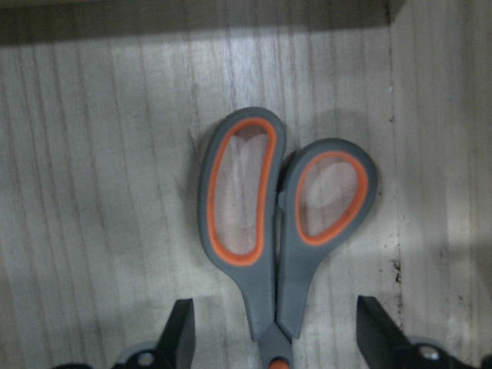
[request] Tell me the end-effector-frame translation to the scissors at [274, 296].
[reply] The hand-frame displacement from the fingertips to the scissors at [274, 296] is 0.0 in to the right, 0.3 in up and 0.1 in forward.
